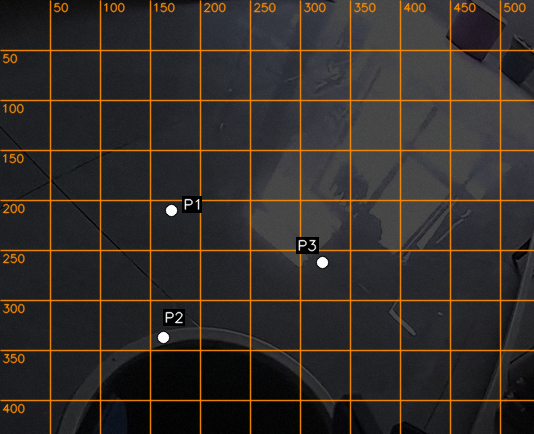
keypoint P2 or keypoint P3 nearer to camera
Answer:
Keypoint P2.
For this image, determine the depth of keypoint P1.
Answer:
Close to 810 mm.
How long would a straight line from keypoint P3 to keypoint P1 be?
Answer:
Somewhere around 304 mm.
